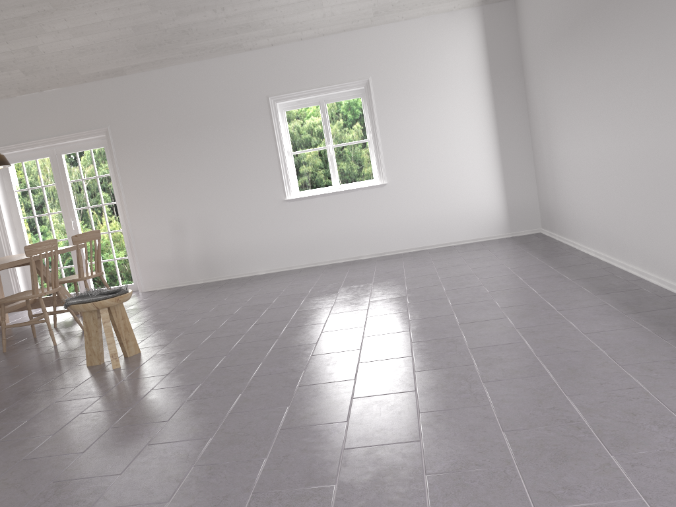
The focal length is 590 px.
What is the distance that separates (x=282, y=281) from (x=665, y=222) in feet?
12.8

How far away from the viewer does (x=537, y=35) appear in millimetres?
5796

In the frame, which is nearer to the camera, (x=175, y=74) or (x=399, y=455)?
(x=399, y=455)

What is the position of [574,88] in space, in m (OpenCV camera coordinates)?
(1.99, -1.39, 4.94)

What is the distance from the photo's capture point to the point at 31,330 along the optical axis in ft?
19.7

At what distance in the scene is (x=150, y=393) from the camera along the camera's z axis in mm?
3336

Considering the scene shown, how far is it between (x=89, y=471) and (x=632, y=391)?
7.37ft

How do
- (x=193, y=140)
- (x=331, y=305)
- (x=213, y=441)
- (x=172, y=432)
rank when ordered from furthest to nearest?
1. (x=193, y=140)
2. (x=331, y=305)
3. (x=172, y=432)
4. (x=213, y=441)

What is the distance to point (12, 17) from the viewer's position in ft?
20.3

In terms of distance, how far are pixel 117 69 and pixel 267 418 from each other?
566 centimetres

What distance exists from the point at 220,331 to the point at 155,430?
1796mm

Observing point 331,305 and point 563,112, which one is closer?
point 331,305

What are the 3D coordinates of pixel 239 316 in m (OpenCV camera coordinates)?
(-0.84, 0.54, 4.99)

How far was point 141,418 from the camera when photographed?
295 centimetres

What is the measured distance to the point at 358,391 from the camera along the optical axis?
2835mm

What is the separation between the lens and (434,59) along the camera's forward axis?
6.69 m

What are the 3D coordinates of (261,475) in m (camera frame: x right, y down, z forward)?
(-0.28, 0.82, 2.16)

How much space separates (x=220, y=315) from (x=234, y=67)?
3.25 meters

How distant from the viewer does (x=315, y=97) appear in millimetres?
7016

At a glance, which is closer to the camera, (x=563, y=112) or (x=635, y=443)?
(x=635, y=443)

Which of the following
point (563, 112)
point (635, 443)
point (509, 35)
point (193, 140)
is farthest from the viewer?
point (193, 140)

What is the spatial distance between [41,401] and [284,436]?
1.89 m

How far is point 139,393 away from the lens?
3370 millimetres
